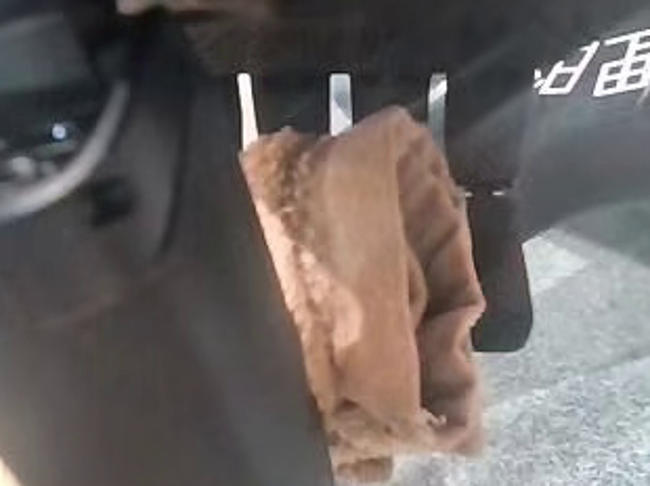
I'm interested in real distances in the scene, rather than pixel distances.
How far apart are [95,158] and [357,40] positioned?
0.103 ft

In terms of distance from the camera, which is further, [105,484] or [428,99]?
[428,99]

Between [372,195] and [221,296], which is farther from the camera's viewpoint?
[372,195]

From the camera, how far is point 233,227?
6.4cm

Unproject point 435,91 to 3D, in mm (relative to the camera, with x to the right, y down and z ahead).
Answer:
(17, -23, 95)

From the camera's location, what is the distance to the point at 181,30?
6.1 cm

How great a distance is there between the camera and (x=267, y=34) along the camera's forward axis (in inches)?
2.62

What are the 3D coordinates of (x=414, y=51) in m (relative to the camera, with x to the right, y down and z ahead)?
(0.010, -0.021, 0.070)

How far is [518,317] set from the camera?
0.12 metres

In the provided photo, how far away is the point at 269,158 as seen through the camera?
98 mm

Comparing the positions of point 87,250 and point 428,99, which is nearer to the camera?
point 87,250

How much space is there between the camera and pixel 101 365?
0.06m

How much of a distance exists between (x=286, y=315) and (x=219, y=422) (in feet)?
0.05

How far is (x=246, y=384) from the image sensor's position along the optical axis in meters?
0.07

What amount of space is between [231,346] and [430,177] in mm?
47

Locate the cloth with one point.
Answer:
[384, 294]

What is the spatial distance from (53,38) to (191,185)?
0.02 m

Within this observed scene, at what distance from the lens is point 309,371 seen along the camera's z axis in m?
0.09
